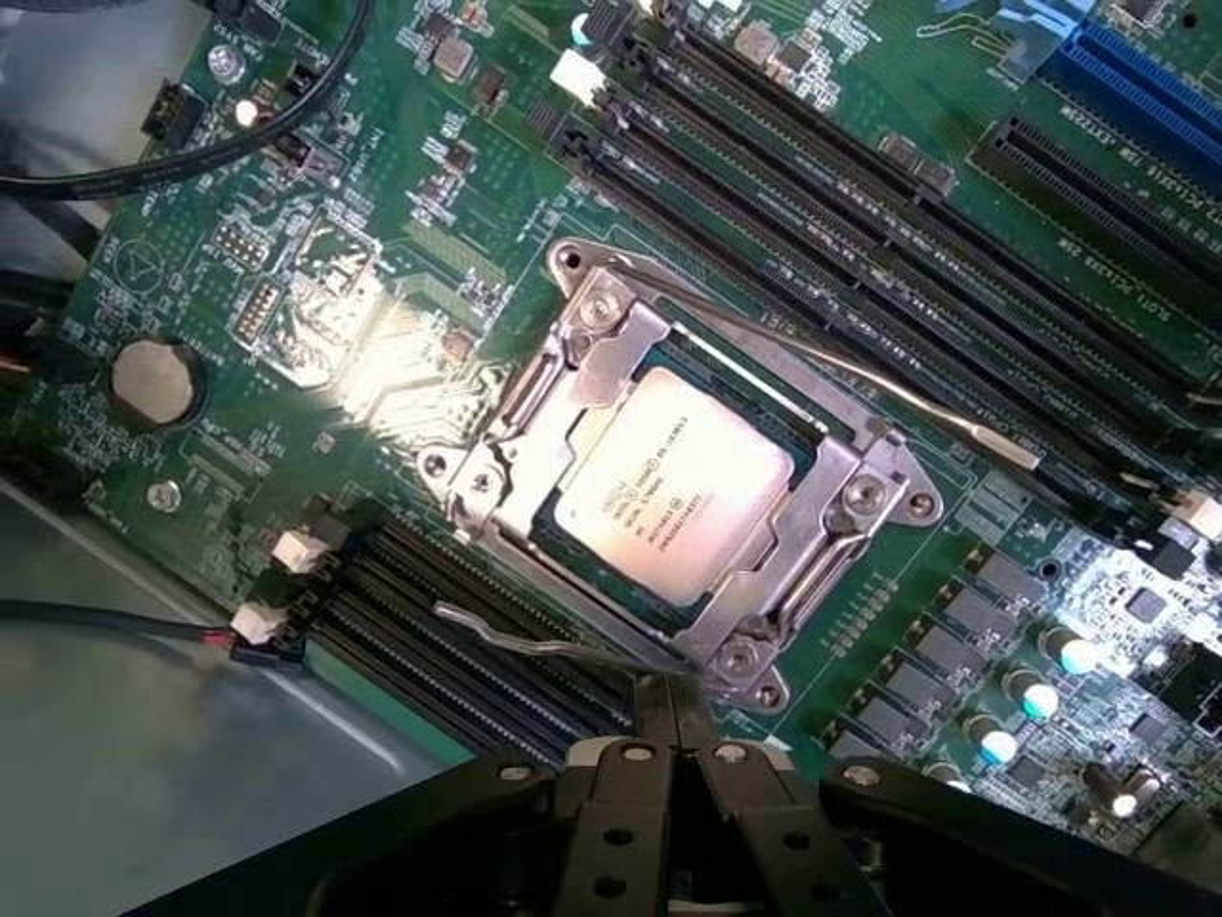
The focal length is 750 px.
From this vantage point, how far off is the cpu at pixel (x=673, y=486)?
Roughly 16.1 cm.
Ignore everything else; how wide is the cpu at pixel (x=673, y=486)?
Roughly 3.8 cm.
